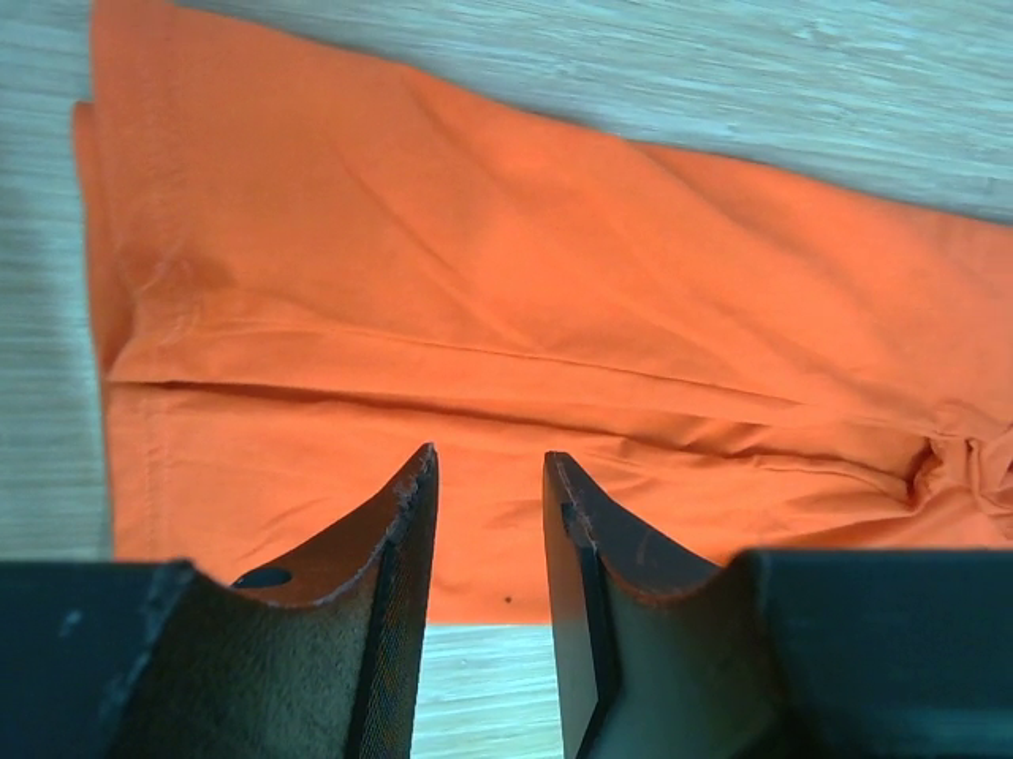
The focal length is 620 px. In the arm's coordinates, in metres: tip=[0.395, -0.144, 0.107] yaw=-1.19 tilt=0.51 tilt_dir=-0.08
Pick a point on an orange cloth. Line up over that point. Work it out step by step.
Orange cloth: pixel (360, 261)
Going straight down, the gripper lands at: (434, 331)
Offset right in the picture ≈ -0.025 m
Offset up in the picture ≈ 0.027 m
Picture right, in the arm's axes = (cos(yaw), sin(yaw)) = (cos(-1.19), sin(-1.19)) = (0.372, -0.928)
Picture up, in the arm's axes = (-sin(yaw), cos(yaw)) = (0.928, 0.372)
Move = offset right × picture right + offset up × picture up = -0.025 × (0.372, -0.928) + 0.027 × (0.928, 0.372) = (0.016, 0.033) m
Target = tip + move = (0.395, -0.144) + (0.016, 0.033) = (0.411, -0.111) m
Distance to move = √(0.016² + 0.033²) = 0.037 m
Lined up already (within 0.02 m)? 0.037 ≥ 0.02, so no
